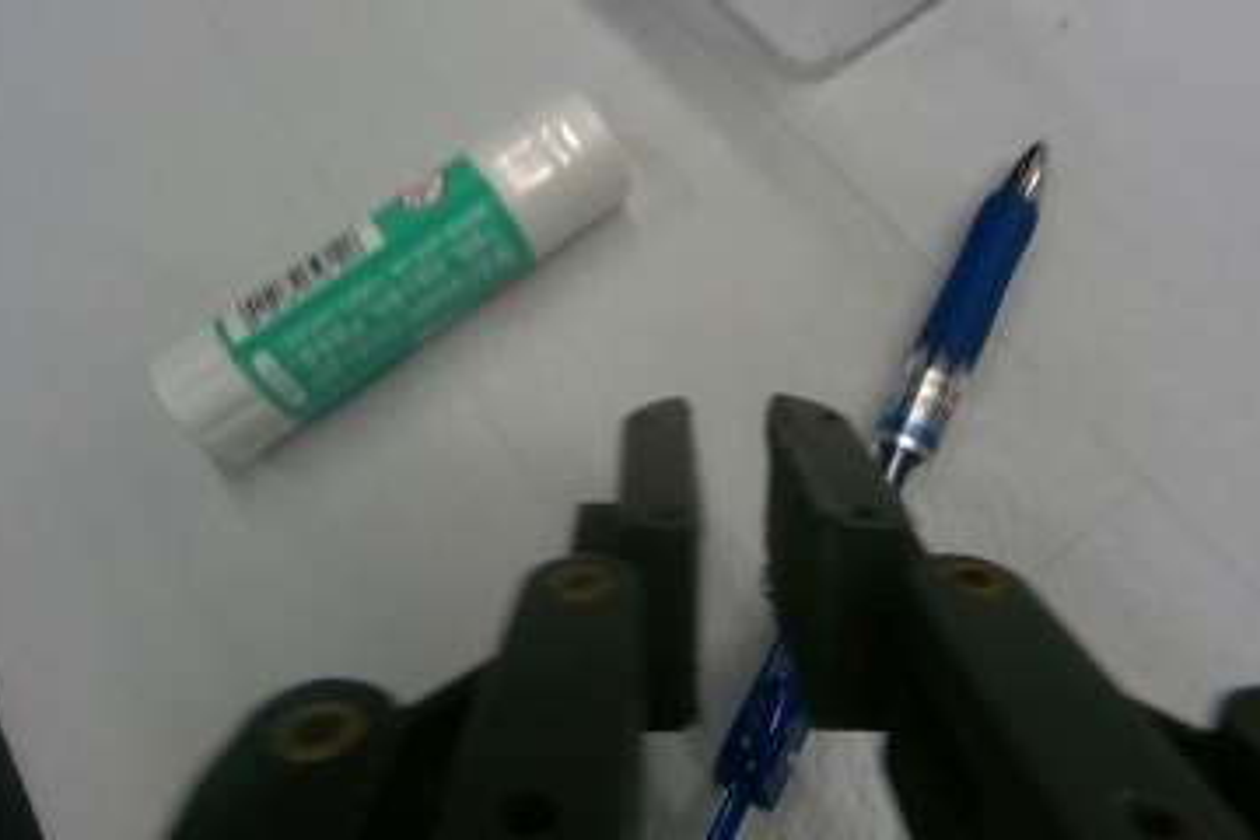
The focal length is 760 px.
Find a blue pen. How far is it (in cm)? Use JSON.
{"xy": [771, 726], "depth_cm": 12.3}
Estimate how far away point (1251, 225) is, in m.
0.158
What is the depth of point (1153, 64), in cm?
17.1
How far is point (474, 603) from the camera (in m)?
0.145
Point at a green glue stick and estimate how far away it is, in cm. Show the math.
Position in the image: (337, 316)
Edges: (181, 423), (609, 137)
Apparent size = √((609 − 181)² + (423 − 137)²) = 515 px
Actual size ≈ 9.5 cm
Distance from the camera = focal length × actual size ÷ apparent size = 760 × 9.5 ÷ 515 = 14.0 cm
